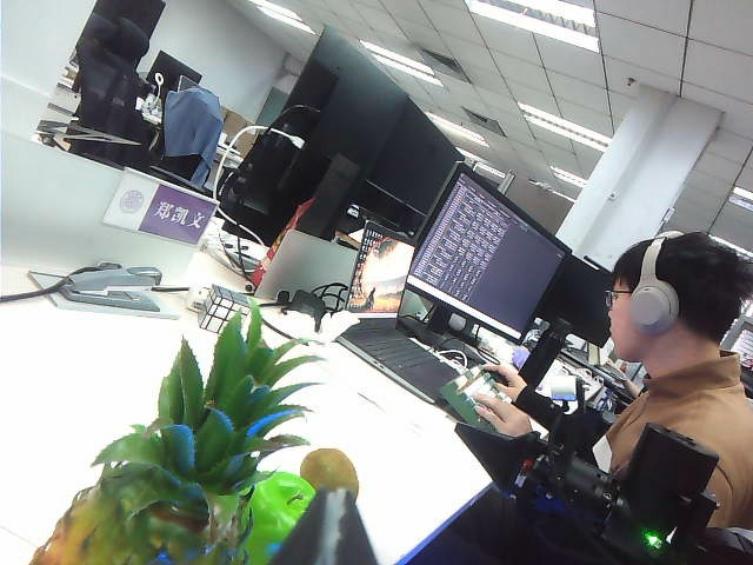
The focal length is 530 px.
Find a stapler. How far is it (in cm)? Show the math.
Pixel: (119, 287)
Edge pixels: (67, 283), (150, 289)
Size in the image = sqrt((150 - 67)**2 + (289 - 283)**2) = 83 px
True size ~ 10.9 cm
Distance = focal length * true size / size in the image = 530 * 10.9 / 83 = 69.6 cm
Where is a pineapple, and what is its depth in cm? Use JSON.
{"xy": [168, 500], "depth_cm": 25.7}
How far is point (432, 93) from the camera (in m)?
6.885
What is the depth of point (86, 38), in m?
2.152
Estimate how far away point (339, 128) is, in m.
1.290
